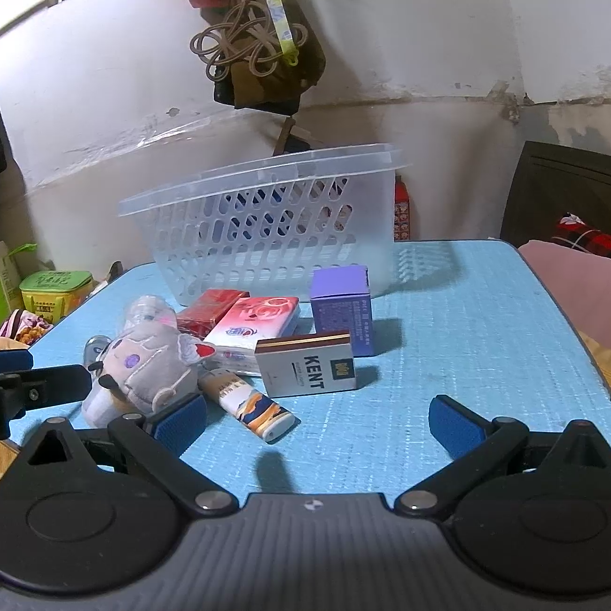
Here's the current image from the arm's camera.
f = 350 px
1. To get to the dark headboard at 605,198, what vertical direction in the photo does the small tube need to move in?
up
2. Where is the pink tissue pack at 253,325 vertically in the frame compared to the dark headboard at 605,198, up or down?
down
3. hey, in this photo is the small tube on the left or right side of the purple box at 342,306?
left
